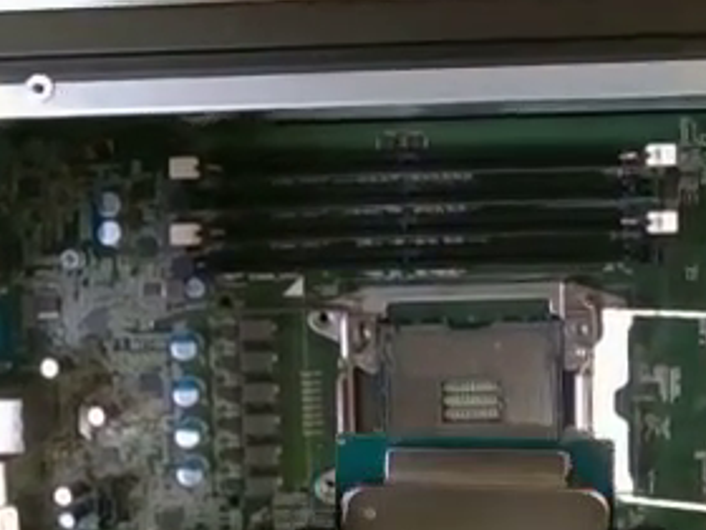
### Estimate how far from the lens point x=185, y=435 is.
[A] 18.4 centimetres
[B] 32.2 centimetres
B

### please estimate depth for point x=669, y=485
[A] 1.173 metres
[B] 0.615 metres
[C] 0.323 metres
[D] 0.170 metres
C

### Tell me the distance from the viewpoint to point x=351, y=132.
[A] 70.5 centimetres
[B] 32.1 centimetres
B

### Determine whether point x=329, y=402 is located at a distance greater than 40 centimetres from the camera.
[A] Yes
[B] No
B

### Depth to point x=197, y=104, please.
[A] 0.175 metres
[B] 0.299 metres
A

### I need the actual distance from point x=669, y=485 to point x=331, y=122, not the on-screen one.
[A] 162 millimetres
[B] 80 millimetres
A

